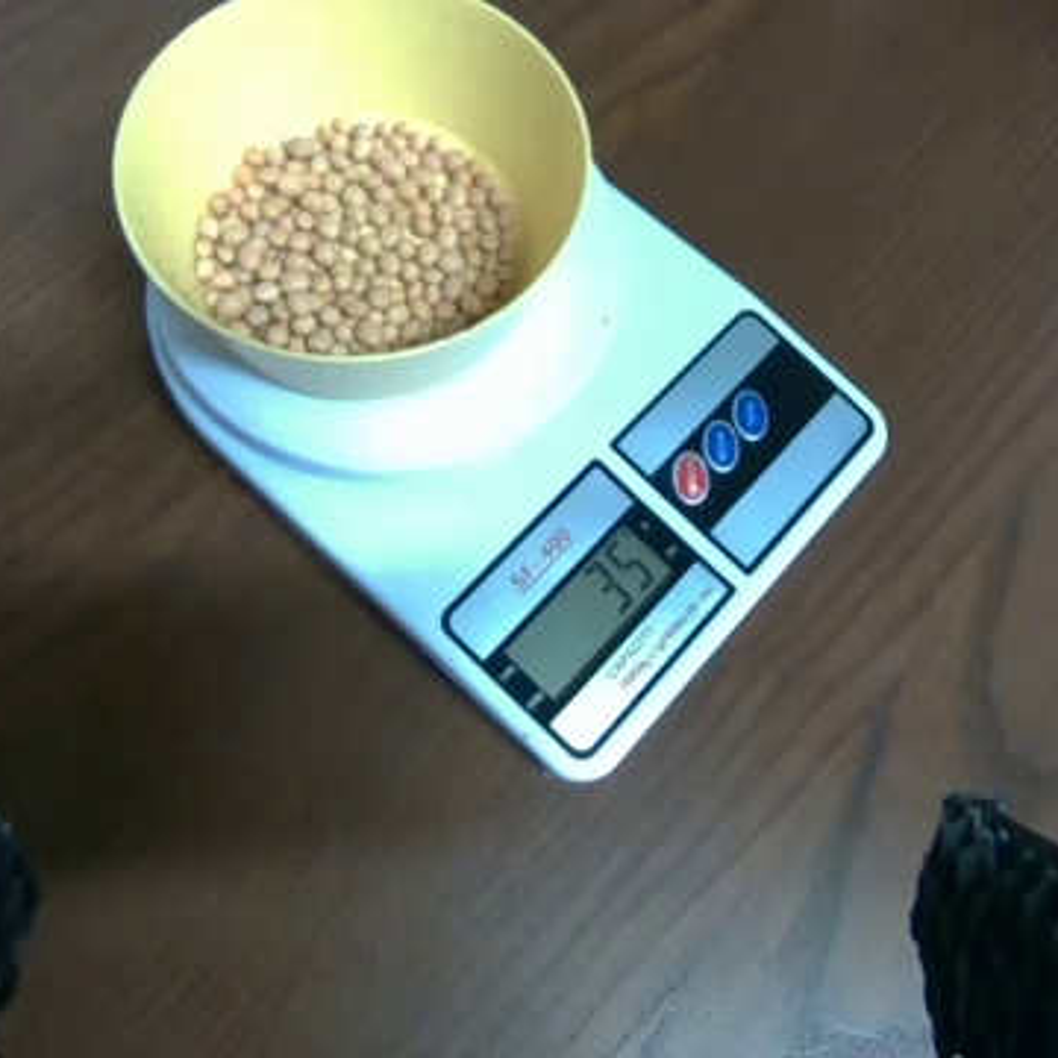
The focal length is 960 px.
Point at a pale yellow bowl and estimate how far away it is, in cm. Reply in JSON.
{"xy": [283, 63], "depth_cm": 27.1}
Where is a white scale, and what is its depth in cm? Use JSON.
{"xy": [565, 504], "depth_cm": 27.4}
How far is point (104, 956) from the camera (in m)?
0.24
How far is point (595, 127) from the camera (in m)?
0.35
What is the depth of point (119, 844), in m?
0.25
